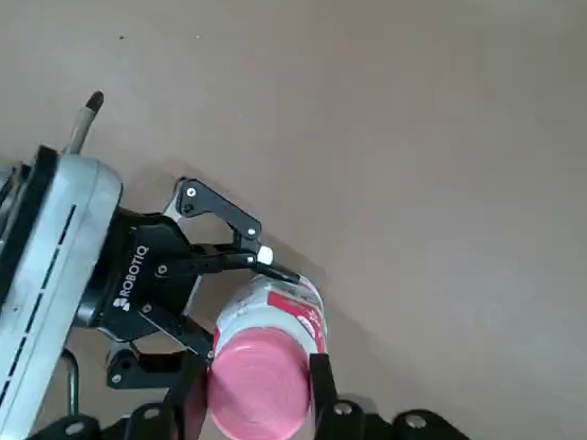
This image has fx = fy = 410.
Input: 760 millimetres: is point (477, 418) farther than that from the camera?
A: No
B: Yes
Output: A: No
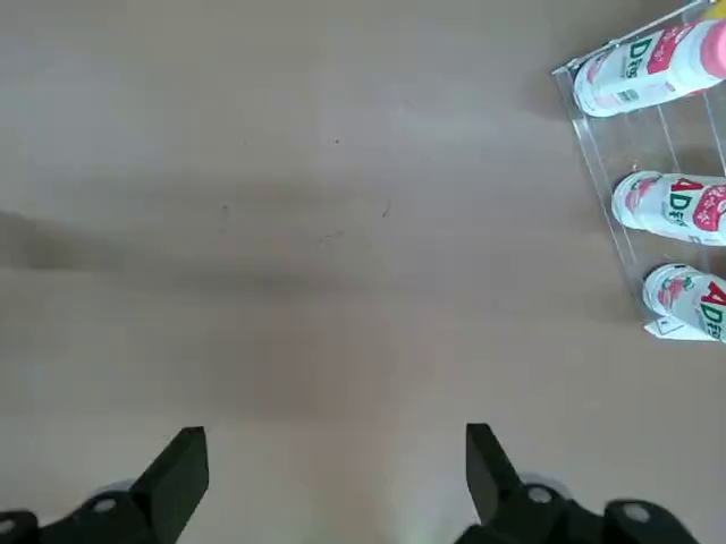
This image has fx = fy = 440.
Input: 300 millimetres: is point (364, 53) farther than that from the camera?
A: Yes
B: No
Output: A: Yes
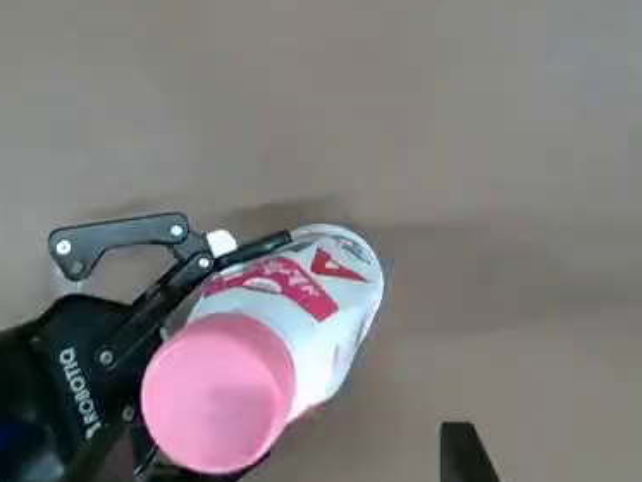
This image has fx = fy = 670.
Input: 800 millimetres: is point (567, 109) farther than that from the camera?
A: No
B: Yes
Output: A: No
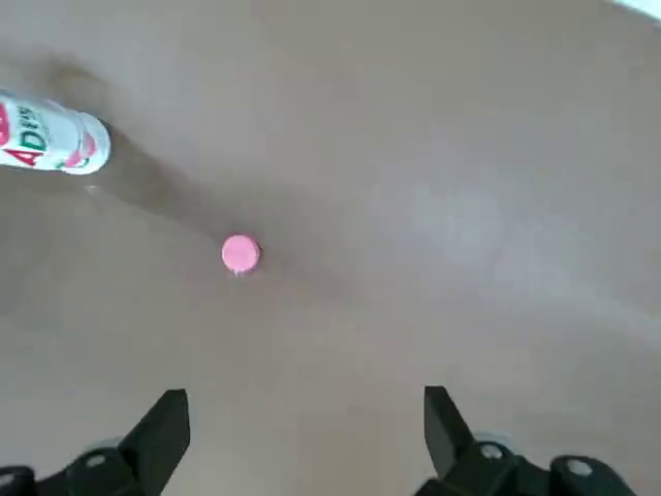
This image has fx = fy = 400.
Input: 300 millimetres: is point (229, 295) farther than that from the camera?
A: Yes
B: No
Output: A: Yes
